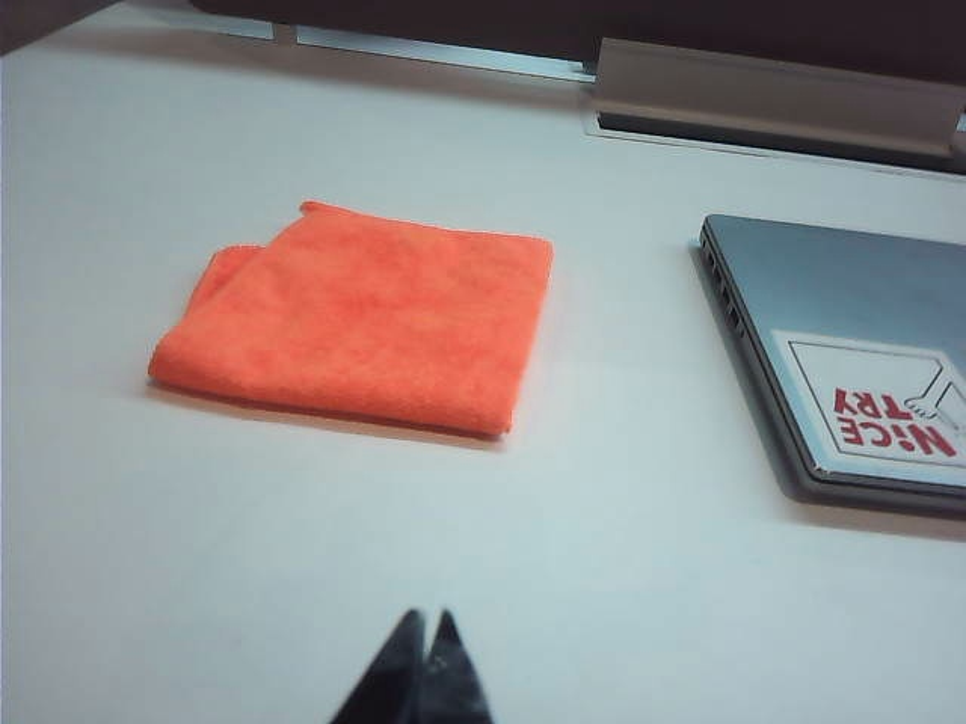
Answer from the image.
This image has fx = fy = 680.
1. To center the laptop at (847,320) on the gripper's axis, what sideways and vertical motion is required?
right 19.2 centimeters / down 7.7 centimeters
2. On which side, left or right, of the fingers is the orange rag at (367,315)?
left
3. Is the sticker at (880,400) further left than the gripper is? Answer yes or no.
no
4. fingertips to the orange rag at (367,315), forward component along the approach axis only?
23.5 centimeters
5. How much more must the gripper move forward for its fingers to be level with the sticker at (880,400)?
20.3 centimeters
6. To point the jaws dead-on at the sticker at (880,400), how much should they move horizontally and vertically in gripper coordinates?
right 18.2 centimeters / down 8.7 centimeters
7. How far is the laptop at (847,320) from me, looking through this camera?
36.4 centimeters
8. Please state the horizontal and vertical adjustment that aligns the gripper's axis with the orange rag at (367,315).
left 5.5 centimeters / down 6.0 centimeters
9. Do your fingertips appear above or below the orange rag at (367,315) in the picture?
below
